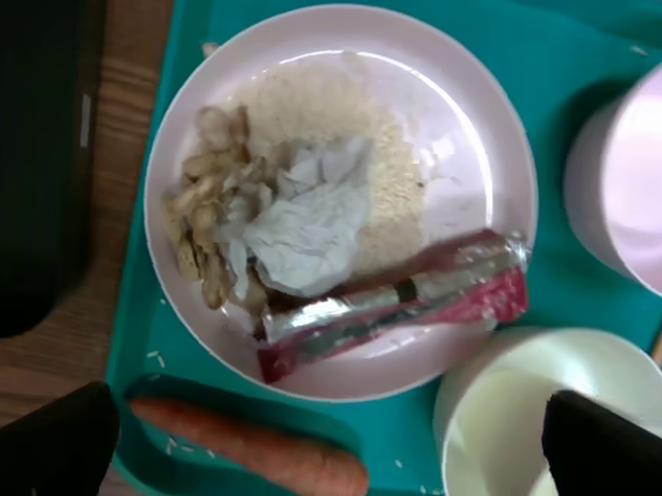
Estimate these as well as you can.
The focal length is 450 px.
Is the red snack wrapper at pixel x=400, y=310 the wrong answer to 'which is more to the left in this image, the red snack wrapper at pixel x=400, y=310 or the orange carrot at pixel x=250, y=448?' Yes
Which way should the wrist shift in the image, right or left, to go from hovering above the orange carrot at pixel x=250, y=448 to hovering above the red snack wrapper at pixel x=400, y=310? Right
Poking the white plate at pixel x=497, y=153 so it moves away from the image's vertical centre line: right or left side? Left
